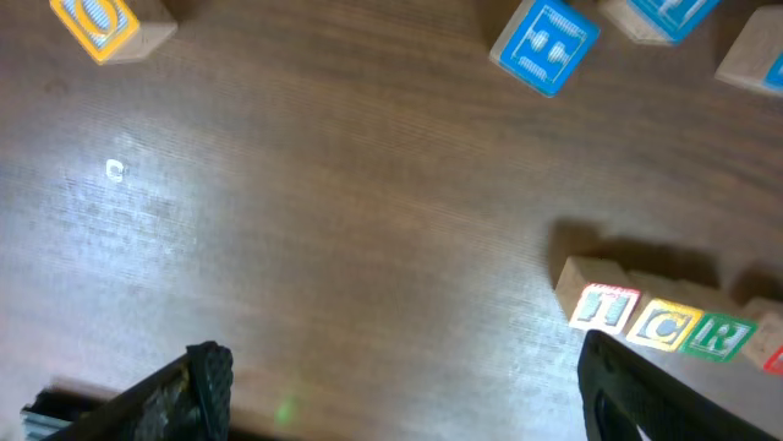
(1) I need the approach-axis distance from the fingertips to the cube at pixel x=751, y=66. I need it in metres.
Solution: 0.11 metres
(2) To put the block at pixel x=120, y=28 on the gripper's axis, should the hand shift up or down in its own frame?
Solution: up
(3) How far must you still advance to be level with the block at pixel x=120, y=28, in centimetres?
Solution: 13 centimetres
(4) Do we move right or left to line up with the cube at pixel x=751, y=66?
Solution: right
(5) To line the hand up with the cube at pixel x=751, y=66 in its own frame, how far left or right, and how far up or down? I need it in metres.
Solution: 0.16 metres right, 0.06 metres up
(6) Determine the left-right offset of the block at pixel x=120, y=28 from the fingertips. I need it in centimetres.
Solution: 12 centimetres left
